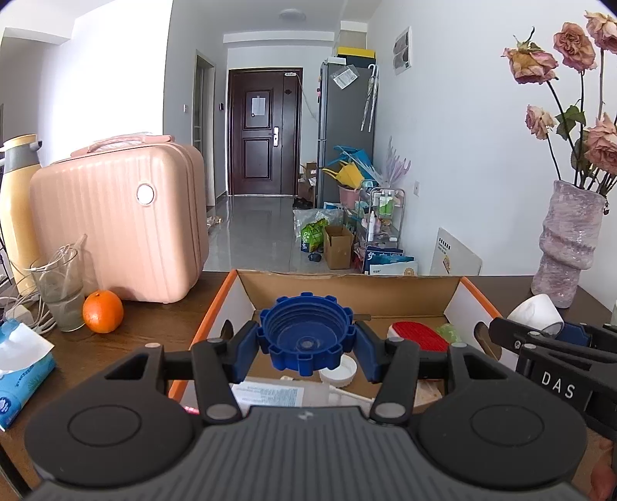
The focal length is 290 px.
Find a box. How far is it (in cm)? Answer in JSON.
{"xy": [337, 237], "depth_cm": 218.5}
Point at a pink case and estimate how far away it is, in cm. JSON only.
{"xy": [144, 251], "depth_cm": 35.5}
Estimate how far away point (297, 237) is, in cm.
270.8
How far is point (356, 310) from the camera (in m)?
0.400
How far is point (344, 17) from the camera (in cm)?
254.8
